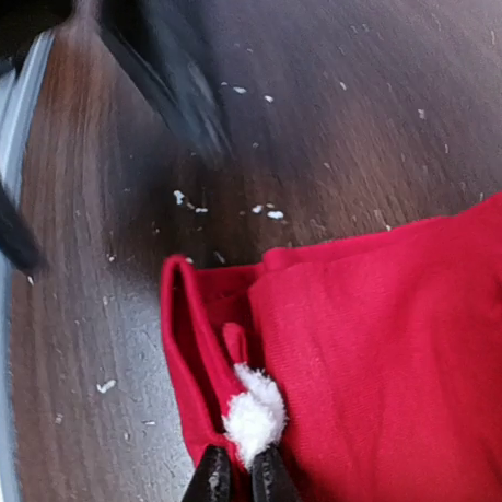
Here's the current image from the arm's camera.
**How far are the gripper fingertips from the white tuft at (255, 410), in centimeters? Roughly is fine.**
2 centimeters

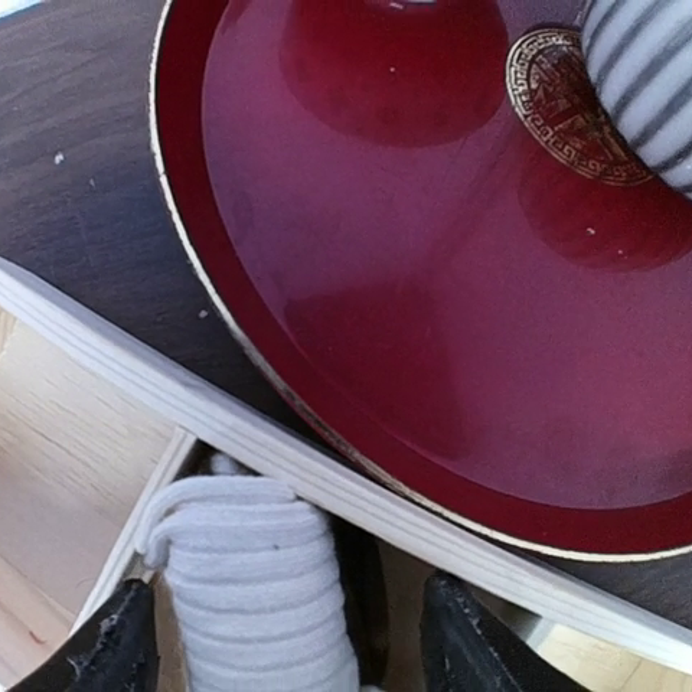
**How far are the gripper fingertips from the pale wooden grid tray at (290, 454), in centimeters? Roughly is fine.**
3 centimeters

